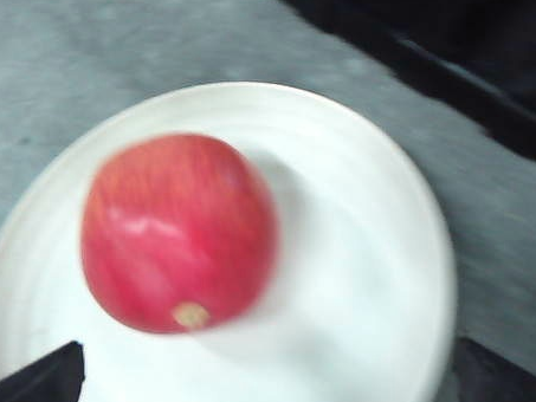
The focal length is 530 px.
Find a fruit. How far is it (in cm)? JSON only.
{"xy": [180, 233], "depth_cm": 17.9}
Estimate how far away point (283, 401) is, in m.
0.212
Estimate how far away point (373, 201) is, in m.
0.224
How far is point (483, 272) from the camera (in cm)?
21.7
